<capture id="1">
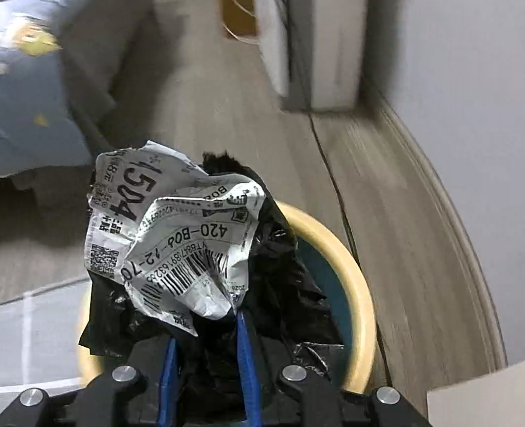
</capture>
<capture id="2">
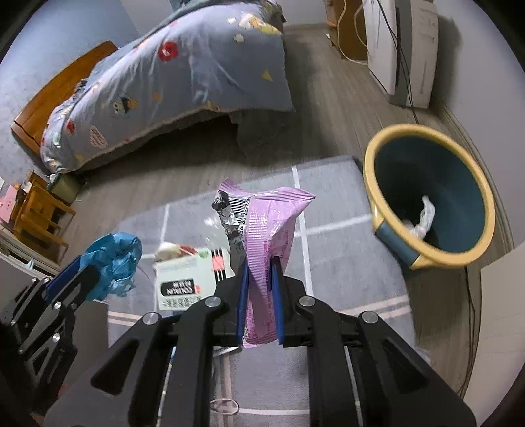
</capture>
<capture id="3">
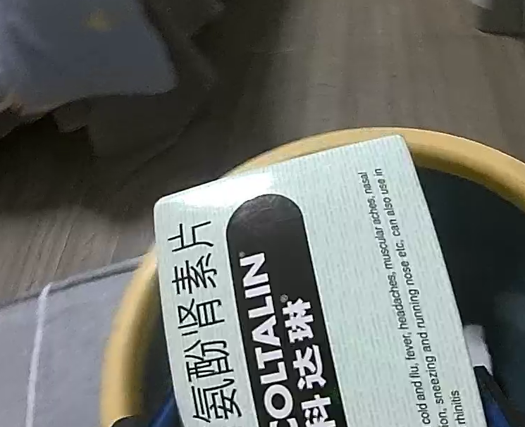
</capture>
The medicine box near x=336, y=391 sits 85 millimeters from the camera.
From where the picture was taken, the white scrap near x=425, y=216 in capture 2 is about 317 millimeters away.
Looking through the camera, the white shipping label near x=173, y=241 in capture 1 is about 95 millimeters away.
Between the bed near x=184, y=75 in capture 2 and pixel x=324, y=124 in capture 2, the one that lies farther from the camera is pixel x=324, y=124 in capture 2.
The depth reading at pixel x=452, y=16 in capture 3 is 720 millimeters.
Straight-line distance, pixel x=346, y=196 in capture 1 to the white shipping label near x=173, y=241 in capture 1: 602 millimeters.
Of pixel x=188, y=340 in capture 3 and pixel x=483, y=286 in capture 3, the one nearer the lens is pixel x=188, y=340 in capture 3.
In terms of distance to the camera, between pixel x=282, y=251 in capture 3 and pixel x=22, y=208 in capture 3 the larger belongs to pixel x=22, y=208 in capture 3.
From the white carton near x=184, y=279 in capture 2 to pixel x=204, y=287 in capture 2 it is 30 millimeters.
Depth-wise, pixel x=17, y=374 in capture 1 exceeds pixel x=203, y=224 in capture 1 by 117 millimeters.
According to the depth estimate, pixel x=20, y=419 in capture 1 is 40 millimeters from the camera.
